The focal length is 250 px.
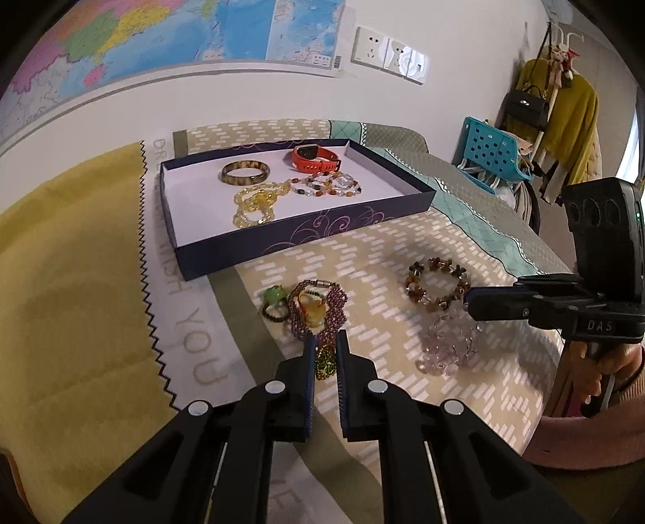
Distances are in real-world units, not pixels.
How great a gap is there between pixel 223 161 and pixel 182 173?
5.6 cm

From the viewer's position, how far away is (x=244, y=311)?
157 mm

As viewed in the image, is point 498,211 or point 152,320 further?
point 498,211

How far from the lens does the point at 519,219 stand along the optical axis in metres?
0.377

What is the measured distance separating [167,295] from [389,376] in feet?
0.526

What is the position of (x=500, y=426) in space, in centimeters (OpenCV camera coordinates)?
(12.5, 10.4, 11.7)

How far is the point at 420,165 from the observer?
43.6 cm

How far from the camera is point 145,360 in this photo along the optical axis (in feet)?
0.382

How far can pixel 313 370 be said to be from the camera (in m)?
0.093

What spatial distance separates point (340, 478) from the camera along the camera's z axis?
0.308 feet

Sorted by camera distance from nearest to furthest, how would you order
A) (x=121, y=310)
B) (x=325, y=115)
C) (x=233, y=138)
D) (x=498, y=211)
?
1. (x=121, y=310)
2. (x=233, y=138)
3. (x=498, y=211)
4. (x=325, y=115)

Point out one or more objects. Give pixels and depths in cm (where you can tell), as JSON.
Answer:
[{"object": "purple bead bracelet", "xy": [321, 312]}, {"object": "small yellow-green ornament", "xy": [325, 363], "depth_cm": 13.9}]

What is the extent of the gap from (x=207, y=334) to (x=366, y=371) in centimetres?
10.2

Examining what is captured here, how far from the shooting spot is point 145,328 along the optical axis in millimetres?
130

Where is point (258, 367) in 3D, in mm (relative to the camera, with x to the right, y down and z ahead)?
(-37, 51, 133)

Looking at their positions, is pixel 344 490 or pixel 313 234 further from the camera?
pixel 313 234

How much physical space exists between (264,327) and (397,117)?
24.45 inches

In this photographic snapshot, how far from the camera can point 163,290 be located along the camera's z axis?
0.154m
